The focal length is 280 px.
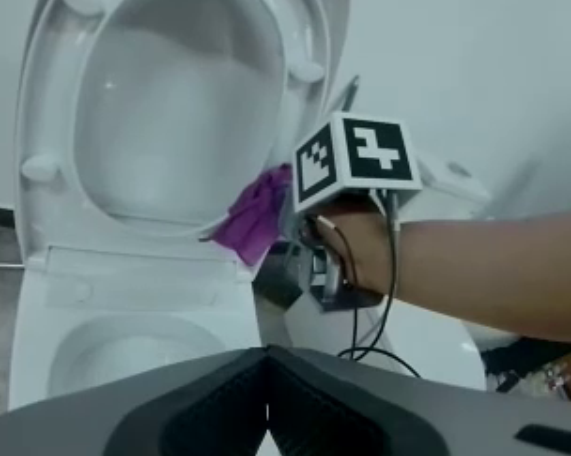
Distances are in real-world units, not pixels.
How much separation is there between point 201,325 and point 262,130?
0.319 m

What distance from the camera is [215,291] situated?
48.0 centimetres

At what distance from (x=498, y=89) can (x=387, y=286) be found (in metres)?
1.066

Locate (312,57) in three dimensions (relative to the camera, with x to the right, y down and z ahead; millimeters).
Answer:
(36, -206, 312)

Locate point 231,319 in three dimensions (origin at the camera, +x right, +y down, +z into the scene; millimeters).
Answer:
(-88, 155, 464)

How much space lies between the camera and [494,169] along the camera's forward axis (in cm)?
121.0

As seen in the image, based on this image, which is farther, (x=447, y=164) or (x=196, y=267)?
(x=447, y=164)

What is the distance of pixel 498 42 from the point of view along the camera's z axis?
0.698m

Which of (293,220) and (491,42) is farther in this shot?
(491,42)

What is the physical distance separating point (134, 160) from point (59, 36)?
0.193 metres

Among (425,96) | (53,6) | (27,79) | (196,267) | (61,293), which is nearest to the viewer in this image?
(53,6)

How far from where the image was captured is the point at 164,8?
0.809ft

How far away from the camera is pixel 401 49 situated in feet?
2.192

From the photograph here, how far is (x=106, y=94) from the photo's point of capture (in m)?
0.293

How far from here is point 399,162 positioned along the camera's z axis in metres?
0.210

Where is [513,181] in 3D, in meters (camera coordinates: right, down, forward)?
(1.246, -0.233, 1.337)

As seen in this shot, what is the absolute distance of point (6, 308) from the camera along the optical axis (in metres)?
0.614

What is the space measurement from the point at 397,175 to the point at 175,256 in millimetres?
377

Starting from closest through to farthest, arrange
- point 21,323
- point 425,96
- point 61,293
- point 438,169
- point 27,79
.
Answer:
point 27,79, point 21,323, point 61,293, point 438,169, point 425,96

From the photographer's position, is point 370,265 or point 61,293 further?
point 61,293

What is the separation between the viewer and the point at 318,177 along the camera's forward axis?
0.223 meters

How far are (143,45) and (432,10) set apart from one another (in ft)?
2.425

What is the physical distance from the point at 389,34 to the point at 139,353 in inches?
37.03
